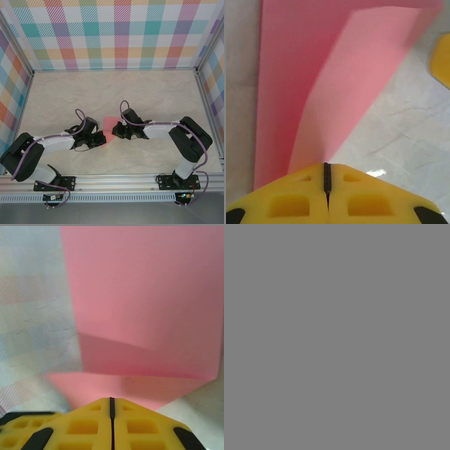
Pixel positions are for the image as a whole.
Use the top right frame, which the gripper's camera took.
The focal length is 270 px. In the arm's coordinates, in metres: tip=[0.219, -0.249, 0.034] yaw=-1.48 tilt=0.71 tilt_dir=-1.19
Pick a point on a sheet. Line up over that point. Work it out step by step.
Sheet: pixel (316, 37)
Where the gripper would land: (300, 158)
Offset right in the picture ≈ 0.008 m
Offset up in the picture ≈ 0.047 m
Picture right, in the arm's axes = (cos(yaw), sin(yaw)) = (cos(-1.48), sin(-1.48)) = (0.091, -0.996)
Picture up, in the arm's axes = (-sin(yaw), cos(yaw)) = (0.996, 0.091)
Move = offset right × picture right + offset up × picture up = 0.008 × (0.091, -0.996) + 0.047 × (0.996, 0.091) = (0.048, -0.004) m
Target = tip + move = (0.219, -0.249) + (0.048, -0.004) = (0.267, -0.253) m
Length of the move = √(0.048² + (-0.004)²) = 0.048 m
Lined up already (within 0.02 m)? 0.048 ≥ 0.02, so no
